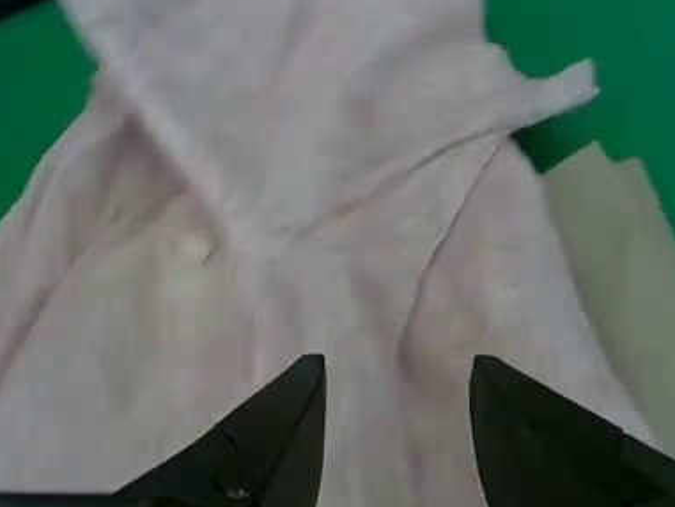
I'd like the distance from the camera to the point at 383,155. Depth: 22.3 cm.
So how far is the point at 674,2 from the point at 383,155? I'd say 17.3 cm.
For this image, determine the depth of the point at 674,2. Estimated at 27.9 cm.
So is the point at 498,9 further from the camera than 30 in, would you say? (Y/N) N
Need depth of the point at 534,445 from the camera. Its depth is about 7.5 cm.
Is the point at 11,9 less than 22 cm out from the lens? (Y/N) N
